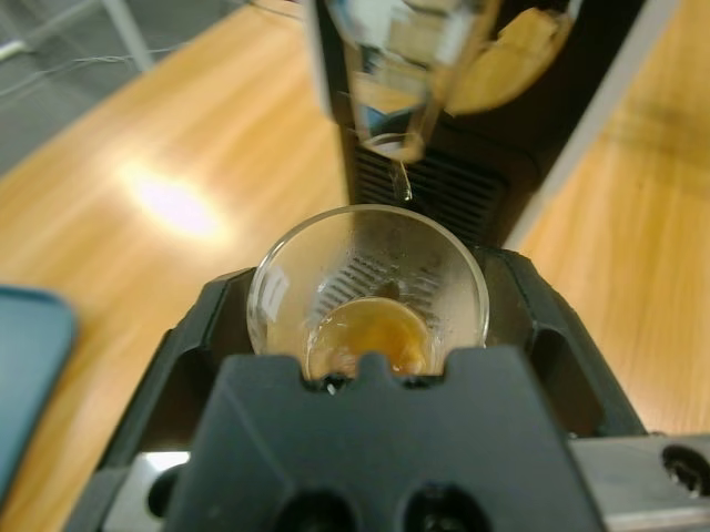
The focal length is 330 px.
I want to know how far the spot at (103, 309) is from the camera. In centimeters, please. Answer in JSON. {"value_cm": 22.8}
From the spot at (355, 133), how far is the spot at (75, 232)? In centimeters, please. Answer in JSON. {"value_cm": 25.9}
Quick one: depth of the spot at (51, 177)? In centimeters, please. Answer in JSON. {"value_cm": 28.9}
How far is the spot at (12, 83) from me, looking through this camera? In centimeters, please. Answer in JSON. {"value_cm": 170.2}
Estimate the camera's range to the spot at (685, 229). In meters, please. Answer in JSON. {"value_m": 0.252}
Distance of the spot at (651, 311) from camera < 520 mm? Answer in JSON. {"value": true}
